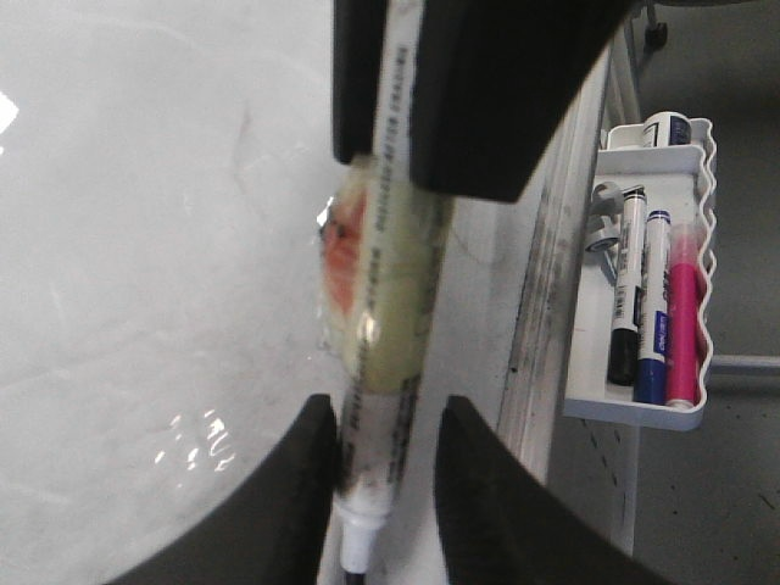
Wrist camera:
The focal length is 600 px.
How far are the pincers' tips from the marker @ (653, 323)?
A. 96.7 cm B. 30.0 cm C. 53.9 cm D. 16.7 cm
B
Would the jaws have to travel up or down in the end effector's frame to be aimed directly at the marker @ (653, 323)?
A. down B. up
A
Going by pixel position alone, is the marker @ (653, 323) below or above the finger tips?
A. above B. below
A
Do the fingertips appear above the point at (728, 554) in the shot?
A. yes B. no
A
